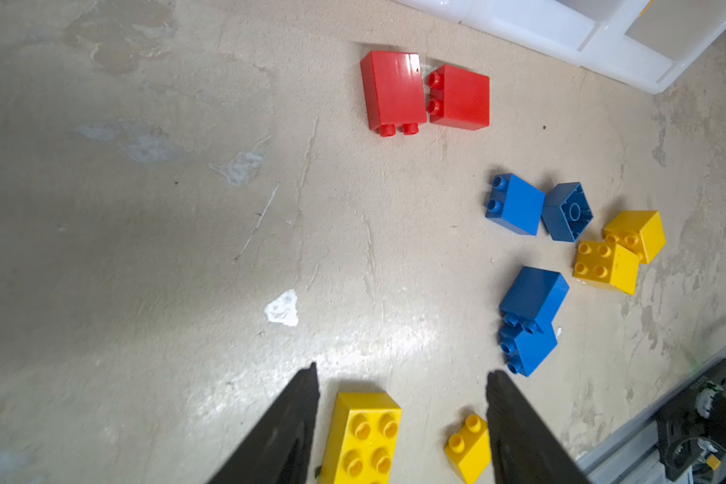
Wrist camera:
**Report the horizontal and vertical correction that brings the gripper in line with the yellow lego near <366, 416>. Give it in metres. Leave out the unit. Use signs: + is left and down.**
0.018, 0.081

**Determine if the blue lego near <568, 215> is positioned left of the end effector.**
No.

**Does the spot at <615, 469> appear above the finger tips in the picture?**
No.

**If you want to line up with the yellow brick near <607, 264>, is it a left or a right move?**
right

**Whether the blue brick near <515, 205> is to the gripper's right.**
Yes.

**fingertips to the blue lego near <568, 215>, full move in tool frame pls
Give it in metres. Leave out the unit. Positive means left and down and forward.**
-0.129, 0.034, 0.160

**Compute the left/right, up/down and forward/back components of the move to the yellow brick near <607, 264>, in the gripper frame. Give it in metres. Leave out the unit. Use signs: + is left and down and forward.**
-0.167, 0.073, 0.155

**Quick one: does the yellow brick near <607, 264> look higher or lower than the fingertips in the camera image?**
Higher.

